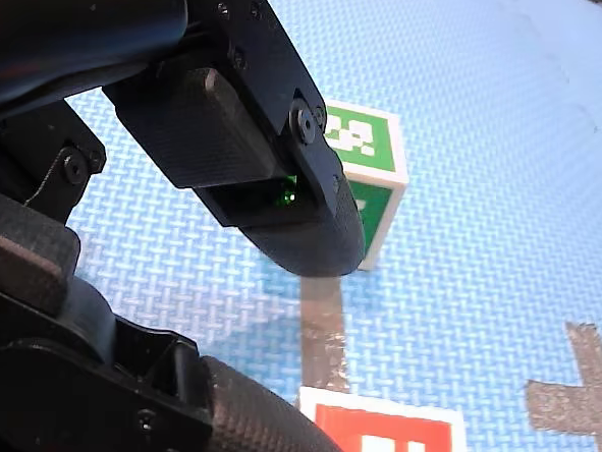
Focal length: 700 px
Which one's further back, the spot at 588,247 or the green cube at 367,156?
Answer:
spot at 588,247
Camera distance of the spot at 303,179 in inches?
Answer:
5.0
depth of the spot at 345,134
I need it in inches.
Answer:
7.3
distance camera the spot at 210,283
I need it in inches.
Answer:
7.1
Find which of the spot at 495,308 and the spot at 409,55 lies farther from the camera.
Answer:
spot at 409,55
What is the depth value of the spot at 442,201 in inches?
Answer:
9.0
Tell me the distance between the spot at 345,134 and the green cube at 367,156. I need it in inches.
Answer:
0.4
